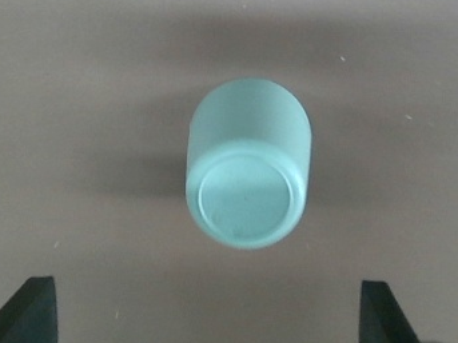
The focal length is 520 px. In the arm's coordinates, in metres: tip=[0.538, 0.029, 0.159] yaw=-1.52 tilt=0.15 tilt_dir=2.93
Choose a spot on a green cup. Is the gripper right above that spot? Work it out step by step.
Green cup: pixel (247, 162)
Where the gripper would land: (228, 194)
Offset right in the picture: about 0.009 m
Offset up in the picture: about 0.016 m
Picture right, in the arm's axes = (cos(yaw), sin(yaw)) = (cos(-1.52), sin(-1.52)) = (0.051, -0.999)
Picture up, in the arm's axes = (-sin(yaw), cos(yaw)) = (0.999, 0.051)
Move = offset right * picture right + offset up * picture up = 0.009 * (0.051, -0.999) + 0.016 * (0.999, 0.051) = (0.016, -0.008) m
Goal = tip + move = (0.538, 0.029) + (0.016, -0.008) = (0.554, 0.021) m
Length of the move = sqrt(0.016^2 + (-0.008)^2) = 0.018 m
Lined up (within 0.02 m)? 0.018 < 0.02, so yes
